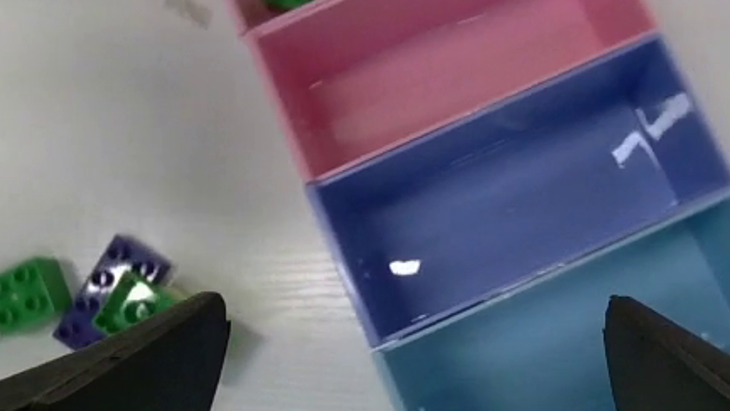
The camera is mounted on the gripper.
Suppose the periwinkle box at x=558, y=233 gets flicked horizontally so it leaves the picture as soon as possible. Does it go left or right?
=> right
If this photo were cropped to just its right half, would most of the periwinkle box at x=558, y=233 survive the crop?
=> yes
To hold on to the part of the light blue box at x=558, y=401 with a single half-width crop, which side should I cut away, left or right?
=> left
